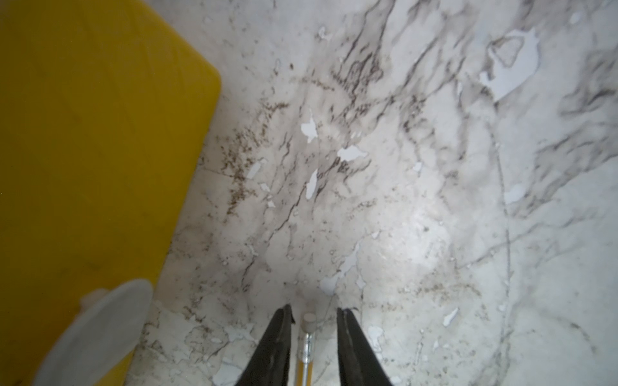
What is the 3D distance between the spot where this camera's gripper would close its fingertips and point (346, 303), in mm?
18

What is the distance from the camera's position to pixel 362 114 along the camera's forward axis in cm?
9.1

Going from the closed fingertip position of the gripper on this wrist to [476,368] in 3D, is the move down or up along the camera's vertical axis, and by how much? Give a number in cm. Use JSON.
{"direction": "down", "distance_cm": 2.7}

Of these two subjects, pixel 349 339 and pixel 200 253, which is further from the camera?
pixel 200 253

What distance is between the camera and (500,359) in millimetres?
104

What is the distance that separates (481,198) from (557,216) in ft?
0.110

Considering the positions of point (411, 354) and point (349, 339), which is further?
point (411, 354)

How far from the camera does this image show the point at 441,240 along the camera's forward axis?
0.318 ft

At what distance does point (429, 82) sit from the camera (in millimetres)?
88

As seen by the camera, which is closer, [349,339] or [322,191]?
[349,339]

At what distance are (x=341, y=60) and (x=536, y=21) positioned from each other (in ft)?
0.246

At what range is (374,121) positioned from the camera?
9.1cm

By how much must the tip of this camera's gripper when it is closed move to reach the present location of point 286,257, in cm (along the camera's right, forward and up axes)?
(-1.2, 0.6, 2.4)

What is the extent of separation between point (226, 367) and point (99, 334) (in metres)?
0.064

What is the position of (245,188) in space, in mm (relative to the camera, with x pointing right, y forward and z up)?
(-30, 98, 4)

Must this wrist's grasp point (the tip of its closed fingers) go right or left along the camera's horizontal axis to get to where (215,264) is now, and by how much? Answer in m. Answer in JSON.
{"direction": "left", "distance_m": 0.046}

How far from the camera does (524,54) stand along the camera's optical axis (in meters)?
0.085

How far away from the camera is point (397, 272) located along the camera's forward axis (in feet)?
0.328

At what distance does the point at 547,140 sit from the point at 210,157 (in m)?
0.142

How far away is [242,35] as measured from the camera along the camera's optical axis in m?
0.089

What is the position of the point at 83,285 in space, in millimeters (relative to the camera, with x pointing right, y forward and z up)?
(-68, 64, -25)

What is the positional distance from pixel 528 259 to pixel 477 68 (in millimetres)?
81

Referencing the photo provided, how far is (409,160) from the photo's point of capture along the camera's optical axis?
0.093 m

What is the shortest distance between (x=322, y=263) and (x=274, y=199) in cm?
3.6

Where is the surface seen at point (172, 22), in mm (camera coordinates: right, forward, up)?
(-58, 90, 68)
